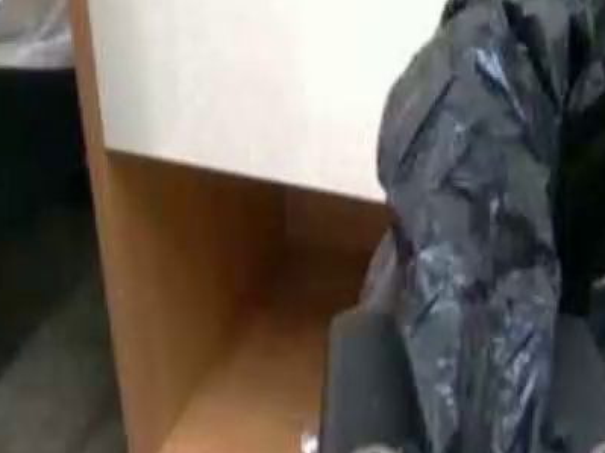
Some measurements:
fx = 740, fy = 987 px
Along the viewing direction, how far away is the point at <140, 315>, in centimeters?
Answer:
about 53.8 cm
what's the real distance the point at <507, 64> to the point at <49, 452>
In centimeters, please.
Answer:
about 64.7 cm
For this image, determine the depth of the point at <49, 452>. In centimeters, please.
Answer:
about 69.4 cm
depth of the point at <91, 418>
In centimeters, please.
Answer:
about 72.3 cm
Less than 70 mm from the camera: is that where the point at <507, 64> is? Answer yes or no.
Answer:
no
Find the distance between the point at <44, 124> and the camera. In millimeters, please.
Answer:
about 605 mm
